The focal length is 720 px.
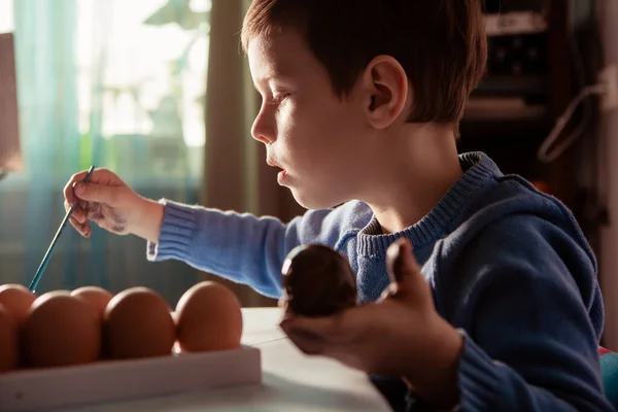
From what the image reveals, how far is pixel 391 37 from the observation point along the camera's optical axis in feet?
2.80

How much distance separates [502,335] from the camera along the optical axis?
62cm

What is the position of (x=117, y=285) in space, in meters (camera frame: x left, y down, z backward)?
(0.51, 0.21, -1.93)

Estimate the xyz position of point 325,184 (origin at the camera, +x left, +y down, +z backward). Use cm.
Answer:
(-2, -3, -90)

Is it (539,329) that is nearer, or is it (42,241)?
(539,329)

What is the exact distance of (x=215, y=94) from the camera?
1.94 m

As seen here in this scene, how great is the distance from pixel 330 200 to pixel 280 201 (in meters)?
1.08

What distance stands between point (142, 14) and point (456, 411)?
5.36 ft

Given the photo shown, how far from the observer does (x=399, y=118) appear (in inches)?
34.9

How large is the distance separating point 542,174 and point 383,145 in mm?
1269

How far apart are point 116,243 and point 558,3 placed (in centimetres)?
132

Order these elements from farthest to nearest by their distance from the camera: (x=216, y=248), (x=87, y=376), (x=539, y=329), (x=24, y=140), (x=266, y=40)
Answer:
(x=24, y=140), (x=216, y=248), (x=266, y=40), (x=539, y=329), (x=87, y=376)

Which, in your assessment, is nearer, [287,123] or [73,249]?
[287,123]

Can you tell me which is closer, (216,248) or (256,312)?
(256,312)

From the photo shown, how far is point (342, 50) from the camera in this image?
86 centimetres

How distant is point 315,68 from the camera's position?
87 cm

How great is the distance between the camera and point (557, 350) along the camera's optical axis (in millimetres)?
600

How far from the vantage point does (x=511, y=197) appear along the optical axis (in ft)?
2.54

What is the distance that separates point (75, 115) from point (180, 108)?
0.27m

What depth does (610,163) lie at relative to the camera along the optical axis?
186 cm

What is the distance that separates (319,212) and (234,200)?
818 mm

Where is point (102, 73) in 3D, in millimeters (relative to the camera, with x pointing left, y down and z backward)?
(543, -348, -1898)

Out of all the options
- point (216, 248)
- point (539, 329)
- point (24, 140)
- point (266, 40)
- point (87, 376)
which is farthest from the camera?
point (24, 140)
